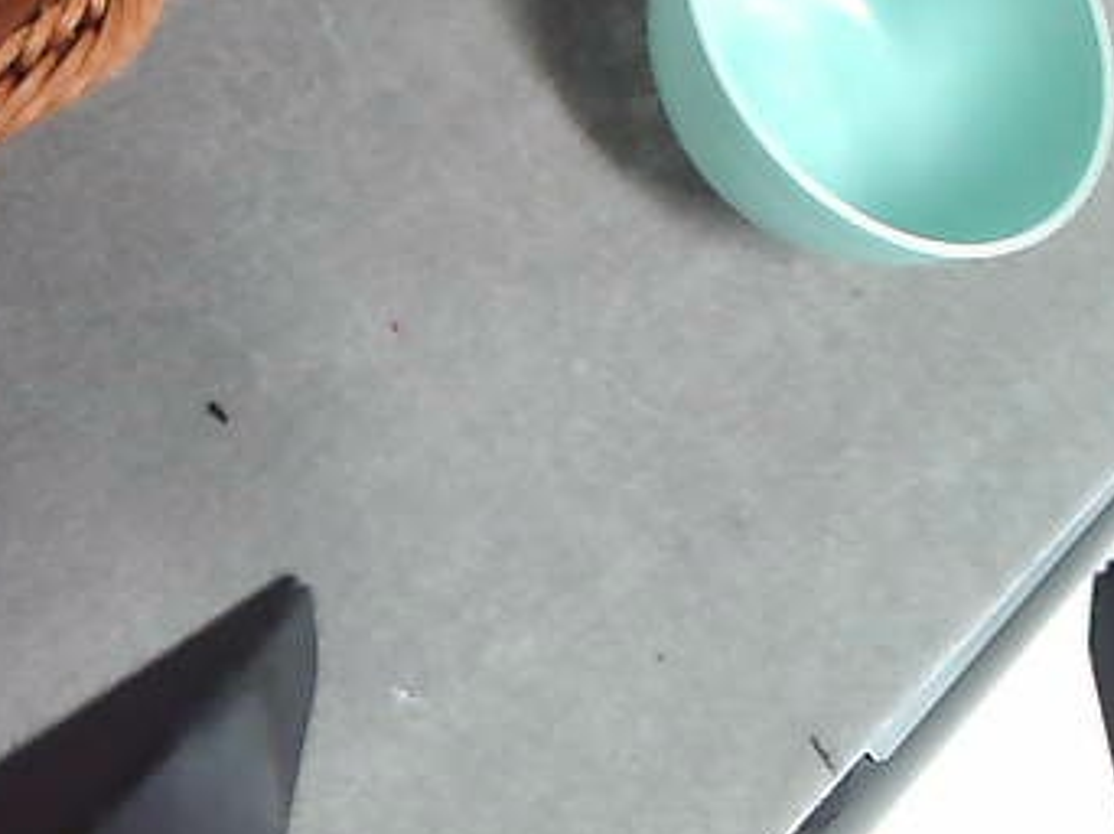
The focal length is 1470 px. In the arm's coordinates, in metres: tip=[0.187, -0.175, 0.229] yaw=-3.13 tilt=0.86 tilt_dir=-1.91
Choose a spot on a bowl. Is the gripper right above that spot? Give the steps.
Bowl: at (897, 73)
Spot straight below the gripper: (334, 811)
Offset right in the image ≈ 0.129 m
Offset up in the image ≈ 0.190 m
Image right, in the arm's axes = (cos(yaw), sin(yaw)) = (cos(-3.13), sin(-3.13)) = (-1.000, -0.012)
Image up, in the arm's axes = (-sin(yaw), cos(yaw)) = (0.012, -1.000)
Move = offset right × image right + offset up × image up = 0.129 × (-1.000, -0.012) + 0.190 × (0.012, -1.000) = (-0.127, -0.192) m
Goal = tip + move = (0.187, -0.175) + (-0.127, -0.192) = (0.060, -0.367) m
Distance to move = √((-0.127)² + (-0.192)²) = 0.230 m
Lined up (within 0.02 m)? 0.230 ≥ 0.02, so no
